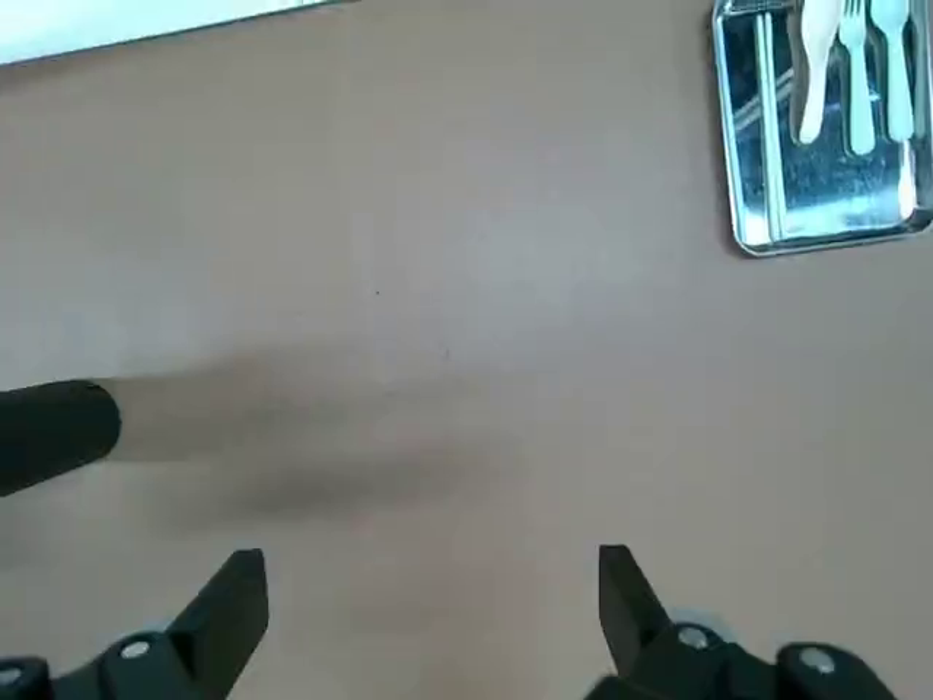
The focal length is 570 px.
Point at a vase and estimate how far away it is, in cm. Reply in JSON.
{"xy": [51, 430], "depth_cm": 51.3}
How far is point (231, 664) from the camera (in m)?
0.119
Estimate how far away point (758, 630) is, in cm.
60.5
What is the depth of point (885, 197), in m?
0.571
